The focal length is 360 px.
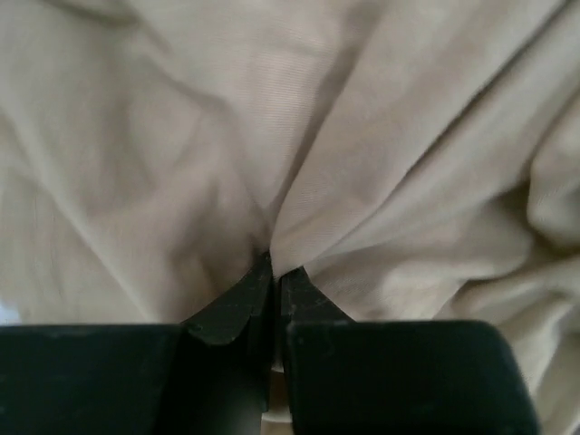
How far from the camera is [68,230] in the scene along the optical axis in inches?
5.52

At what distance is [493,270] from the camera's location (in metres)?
0.13

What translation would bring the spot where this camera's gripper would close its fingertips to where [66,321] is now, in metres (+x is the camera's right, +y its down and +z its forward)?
(-0.100, 0.030, 0.016)

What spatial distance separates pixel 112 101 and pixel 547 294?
0.548 feet

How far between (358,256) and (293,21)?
3.13 inches

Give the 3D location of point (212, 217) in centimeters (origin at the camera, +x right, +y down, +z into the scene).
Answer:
(-3.1, -0.2, 13.5)

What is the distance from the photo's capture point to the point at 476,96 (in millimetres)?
103

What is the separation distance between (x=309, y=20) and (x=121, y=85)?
0.07 meters

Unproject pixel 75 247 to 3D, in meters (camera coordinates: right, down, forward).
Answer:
(-0.087, 0.010, 0.141)

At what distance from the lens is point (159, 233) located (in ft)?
0.44

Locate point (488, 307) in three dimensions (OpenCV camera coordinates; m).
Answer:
(0.071, 0.031, 0.127)

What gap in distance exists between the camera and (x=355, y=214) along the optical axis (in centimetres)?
10.8

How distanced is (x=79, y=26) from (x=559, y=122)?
0.497ft

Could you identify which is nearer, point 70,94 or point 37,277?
point 70,94

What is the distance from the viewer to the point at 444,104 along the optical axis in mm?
98

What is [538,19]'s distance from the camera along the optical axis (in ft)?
0.31

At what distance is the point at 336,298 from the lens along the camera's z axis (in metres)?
0.12

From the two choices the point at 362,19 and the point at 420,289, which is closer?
the point at 362,19

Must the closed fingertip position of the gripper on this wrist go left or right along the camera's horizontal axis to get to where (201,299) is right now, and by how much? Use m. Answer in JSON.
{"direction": "left", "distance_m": 0.028}

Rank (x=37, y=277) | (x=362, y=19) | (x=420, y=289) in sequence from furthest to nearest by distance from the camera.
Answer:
1. (x=37, y=277)
2. (x=420, y=289)
3. (x=362, y=19)

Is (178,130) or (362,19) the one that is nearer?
(362,19)

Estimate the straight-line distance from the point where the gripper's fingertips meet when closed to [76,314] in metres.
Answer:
0.10

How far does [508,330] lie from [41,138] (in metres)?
0.18

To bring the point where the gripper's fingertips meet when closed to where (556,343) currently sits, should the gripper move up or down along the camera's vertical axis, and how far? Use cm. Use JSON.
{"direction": "down", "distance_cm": 2.7}

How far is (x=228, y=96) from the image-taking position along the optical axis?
12.1cm

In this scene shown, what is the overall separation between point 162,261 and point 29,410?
0.345ft

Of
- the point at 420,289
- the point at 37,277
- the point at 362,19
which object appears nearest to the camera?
the point at 362,19
